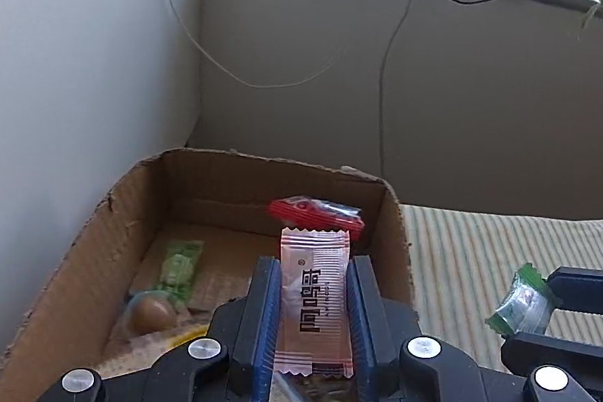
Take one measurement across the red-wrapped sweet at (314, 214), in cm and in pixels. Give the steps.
Real size ~ 5.7 cm
Opposite edges: (267, 205), (365, 225)
Apparent size = sqrt((365 - 267)**2 + (225 - 205)**2) = 100 px
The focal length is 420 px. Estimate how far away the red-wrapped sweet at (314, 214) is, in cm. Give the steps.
Distance from the camera = focal length * real size / apparent size = 420 * 5.7 / 100 = 23.9 cm
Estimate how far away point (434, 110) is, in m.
0.657
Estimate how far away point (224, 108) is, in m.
0.676
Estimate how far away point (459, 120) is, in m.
0.664
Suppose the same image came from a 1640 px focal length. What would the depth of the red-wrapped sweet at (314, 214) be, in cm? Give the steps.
Distance from the camera = focal length * real size / apparent size = 1640 * 5.7 / 100 = 93.5 cm
